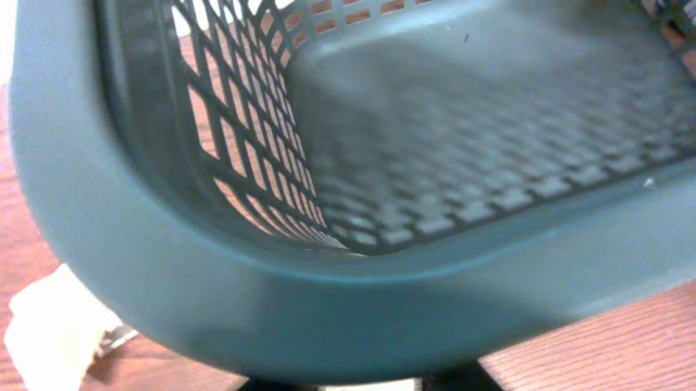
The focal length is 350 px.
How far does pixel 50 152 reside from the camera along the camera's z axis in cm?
7.3

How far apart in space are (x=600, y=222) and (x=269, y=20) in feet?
1.02

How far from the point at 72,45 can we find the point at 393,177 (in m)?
0.27

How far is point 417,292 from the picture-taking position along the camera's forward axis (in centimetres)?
6.8

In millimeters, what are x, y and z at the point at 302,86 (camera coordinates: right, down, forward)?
(-48, -109, 353)

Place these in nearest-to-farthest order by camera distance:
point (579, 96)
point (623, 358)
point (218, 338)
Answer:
1. point (218, 338)
2. point (623, 358)
3. point (579, 96)

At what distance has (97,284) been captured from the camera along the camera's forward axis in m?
0.07

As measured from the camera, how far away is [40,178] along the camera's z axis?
0.07m

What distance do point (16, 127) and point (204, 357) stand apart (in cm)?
6.4

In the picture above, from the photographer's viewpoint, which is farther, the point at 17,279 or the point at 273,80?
the point at 17,279

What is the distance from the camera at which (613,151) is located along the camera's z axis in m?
0.32

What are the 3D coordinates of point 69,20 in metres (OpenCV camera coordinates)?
(-0.066, -0.041, 0.082)

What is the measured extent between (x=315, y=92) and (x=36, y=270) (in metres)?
0.33

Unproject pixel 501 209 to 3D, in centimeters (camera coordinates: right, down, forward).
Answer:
(13.4, 1.2, 31.1)

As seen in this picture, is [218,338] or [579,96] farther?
[579,96]

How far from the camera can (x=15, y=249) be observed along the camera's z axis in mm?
349

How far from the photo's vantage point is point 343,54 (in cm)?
36.2

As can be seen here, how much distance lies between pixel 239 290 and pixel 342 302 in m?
0.02

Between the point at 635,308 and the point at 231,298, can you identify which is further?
the point at 635,308

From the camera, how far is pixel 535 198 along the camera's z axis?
312 mm

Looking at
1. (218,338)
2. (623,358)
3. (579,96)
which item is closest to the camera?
(218,338)

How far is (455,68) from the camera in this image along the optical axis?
0.35 metres

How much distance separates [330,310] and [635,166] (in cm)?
36.3
